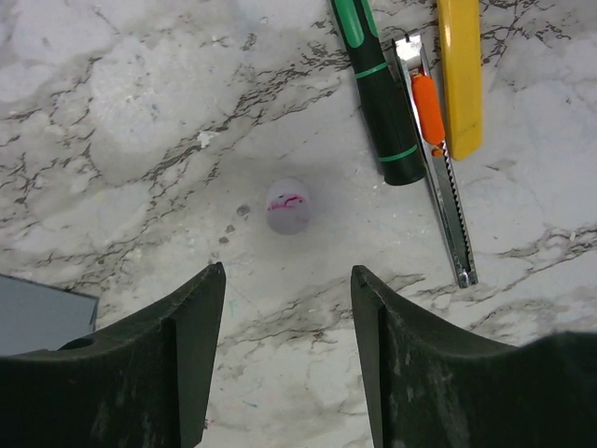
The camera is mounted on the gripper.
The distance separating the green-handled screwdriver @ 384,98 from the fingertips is 80 millimeters.
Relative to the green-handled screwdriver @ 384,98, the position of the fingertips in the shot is lower.
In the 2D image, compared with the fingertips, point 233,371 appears lower.
